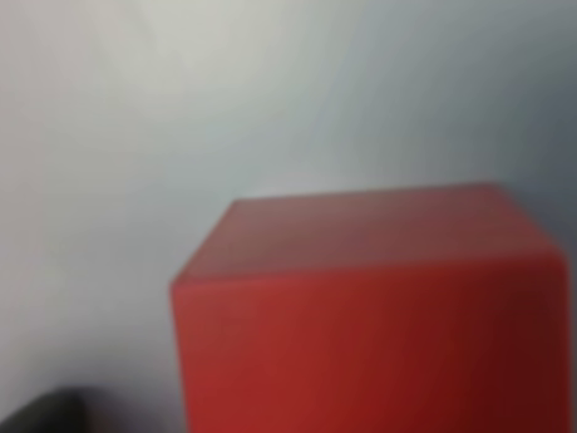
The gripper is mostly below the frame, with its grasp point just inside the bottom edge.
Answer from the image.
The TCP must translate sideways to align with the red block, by 4 mm left.
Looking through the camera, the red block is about 81 mm away.
